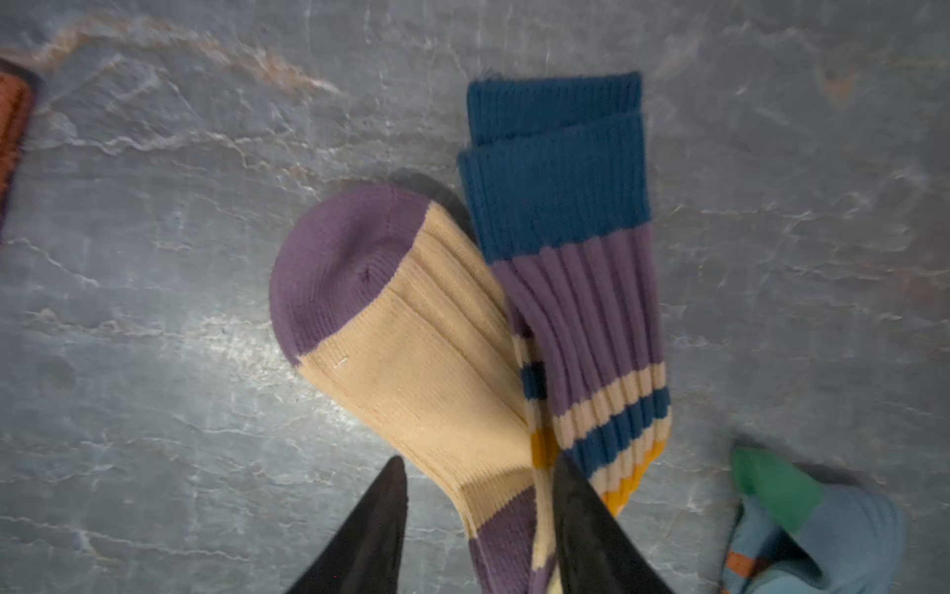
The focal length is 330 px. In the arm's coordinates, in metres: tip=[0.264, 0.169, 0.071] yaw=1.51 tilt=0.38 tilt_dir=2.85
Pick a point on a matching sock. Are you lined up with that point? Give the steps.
Matching sock: at (819, 537)
Where the gripper would land: (469, 410)
Gap right in the picture ≈ 0.155 m
Gap up in the picture ≈ -0.056 m
Picture right, in the arm's axes = (cos(yaw), sin(yaw)) = (cos(1.51), sin(1.51)) = (0.061, 0.998)
Picture up, in the arm's axes = (-sin(yaw), cos(yaw)) = (-0.998, 0.061)
Move = gap right · picture right + gap up · picture up = 0.155 · (0.061, 0.998) + (-0.056) · (-0.998, 0.061) = (0.065, 0.151) m
New position = tip + move = (0.264, 0.169) + (0.065, 0.151) = (0.329, 0.320) m
Length of the move = √(0.065² + 0.151²) = 0.164 m
Lined up (within 0.02 m)? 0.164 ≥ 0.02, so no
